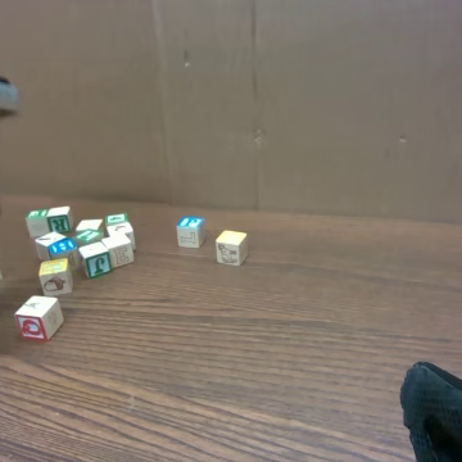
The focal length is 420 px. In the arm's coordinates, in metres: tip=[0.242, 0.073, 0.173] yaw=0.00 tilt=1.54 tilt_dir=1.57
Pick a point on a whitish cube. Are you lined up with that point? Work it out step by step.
Whitish cube: pixel (55, 268)
Where the gripper would land if lowered straight down: below the image
Error right in the image ≈ -0.179 m
Error up in the image ≈ 0.327 m
Image right, in the arm's axes = (cos(yaw), sin(yaw)) = (cos(0.00), sin(0.00)) = (1.000, 0.000)
Image up, in the arm's axes = (-sin(yaw), cos(yaw)) = (0.000, 1.000)
Move = error right * image right + error up * image up = -0.179 * (1.000, 0.000) + 0.327 * (0.000, 1.000) = (-0.179, 0.327) m
Goal = tip + move = (0.242, 0.073) + (-0.179, 0.327) = (0.063, 0.400) m
Distance to move = sqrt((-0.179)^2 + 0.327^2) = 0.373 m
Lined up (within 0.02 m)? 0.373 >= 0.02, so no
